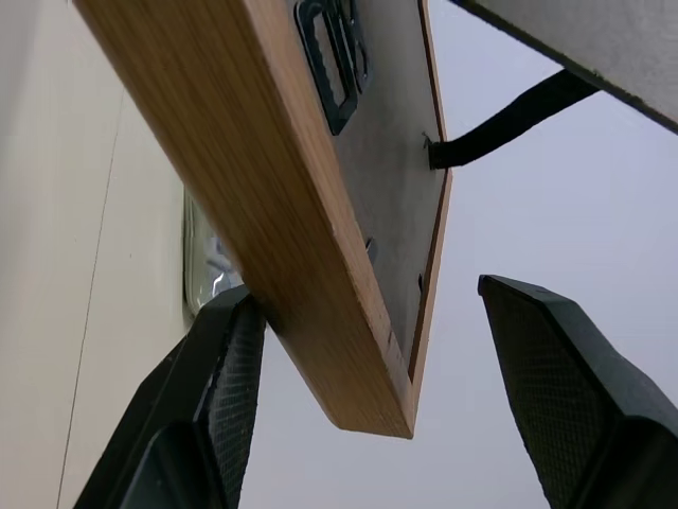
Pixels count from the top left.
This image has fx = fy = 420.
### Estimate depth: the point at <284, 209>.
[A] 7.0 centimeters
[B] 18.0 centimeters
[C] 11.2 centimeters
A

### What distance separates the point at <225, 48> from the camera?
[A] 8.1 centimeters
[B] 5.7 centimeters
B

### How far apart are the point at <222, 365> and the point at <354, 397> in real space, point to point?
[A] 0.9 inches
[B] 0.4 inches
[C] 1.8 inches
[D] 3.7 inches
C

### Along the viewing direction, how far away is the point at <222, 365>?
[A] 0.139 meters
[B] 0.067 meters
B

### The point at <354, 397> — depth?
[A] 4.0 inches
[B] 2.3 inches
A

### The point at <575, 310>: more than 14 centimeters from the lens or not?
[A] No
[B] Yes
A

